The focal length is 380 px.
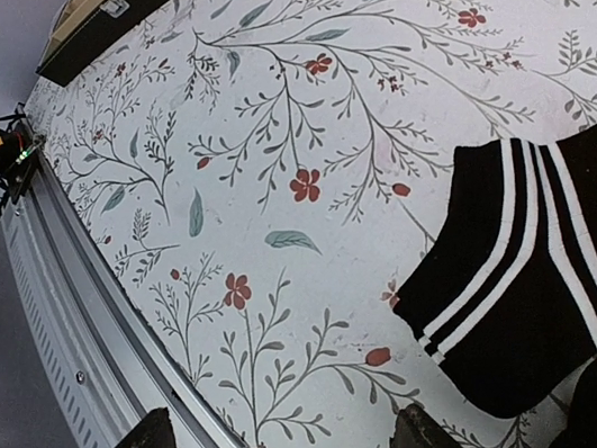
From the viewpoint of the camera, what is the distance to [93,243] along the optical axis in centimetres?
27.5

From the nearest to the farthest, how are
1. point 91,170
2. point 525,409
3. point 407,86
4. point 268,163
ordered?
1. point 525,409
2. point 407,86
3. point 268,163
4. point 91,170

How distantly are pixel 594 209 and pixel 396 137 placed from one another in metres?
0.09

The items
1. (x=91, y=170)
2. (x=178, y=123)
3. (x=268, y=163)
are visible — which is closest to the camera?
(x=268, y=163)

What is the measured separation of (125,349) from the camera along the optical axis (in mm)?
224

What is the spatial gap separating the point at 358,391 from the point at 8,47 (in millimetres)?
776

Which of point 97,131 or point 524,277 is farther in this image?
point 97,131

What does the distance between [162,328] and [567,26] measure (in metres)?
0.27

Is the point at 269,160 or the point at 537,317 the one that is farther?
the point at 269,160

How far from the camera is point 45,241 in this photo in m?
0.33

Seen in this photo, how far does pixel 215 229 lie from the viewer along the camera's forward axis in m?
0.21

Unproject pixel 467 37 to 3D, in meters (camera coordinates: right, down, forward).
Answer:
(0.084, -0.091, 0.162)

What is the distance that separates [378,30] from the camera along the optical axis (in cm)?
19.0

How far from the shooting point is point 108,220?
0.892ft

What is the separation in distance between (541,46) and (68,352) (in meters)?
0.37

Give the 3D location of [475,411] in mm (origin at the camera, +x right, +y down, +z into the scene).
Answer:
(66, 69, 120)

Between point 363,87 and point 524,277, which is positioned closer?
point 524,277

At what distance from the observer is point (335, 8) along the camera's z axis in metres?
0.21

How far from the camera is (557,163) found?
12.2 cm

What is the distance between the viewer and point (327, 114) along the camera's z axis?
19.2 cm

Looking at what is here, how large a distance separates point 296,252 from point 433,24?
137mm

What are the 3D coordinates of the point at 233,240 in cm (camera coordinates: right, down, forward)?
(-3.4, 0.9, 20.1)

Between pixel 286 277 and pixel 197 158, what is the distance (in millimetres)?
105
